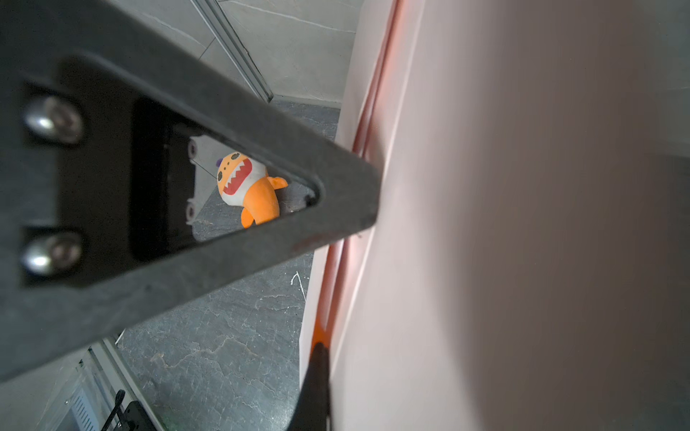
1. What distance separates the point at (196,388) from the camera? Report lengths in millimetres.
438 mm.
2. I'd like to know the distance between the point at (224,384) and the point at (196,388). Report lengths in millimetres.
62 mm.
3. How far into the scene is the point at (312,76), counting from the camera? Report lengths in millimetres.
579 mm.
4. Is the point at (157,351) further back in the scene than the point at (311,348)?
Yes.
